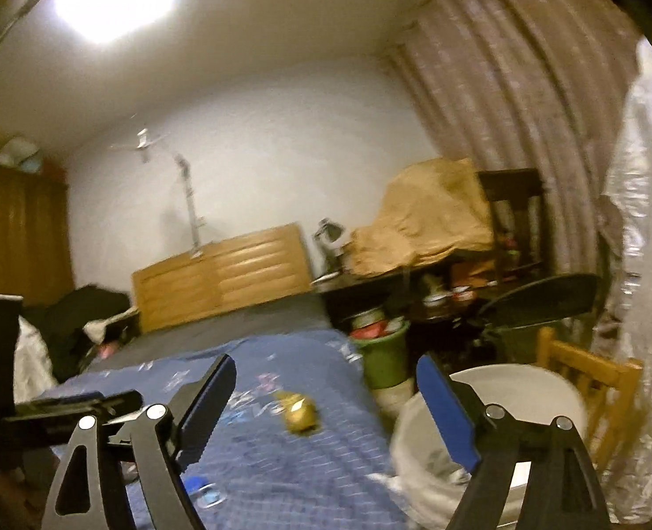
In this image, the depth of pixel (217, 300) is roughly 195.2 cm.
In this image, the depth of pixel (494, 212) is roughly 96.4 cm.
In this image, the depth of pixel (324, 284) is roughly 164.9 cm.
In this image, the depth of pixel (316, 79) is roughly 210.6 cm.
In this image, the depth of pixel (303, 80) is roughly 209.7 cm.
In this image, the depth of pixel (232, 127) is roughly 204.6 cm.
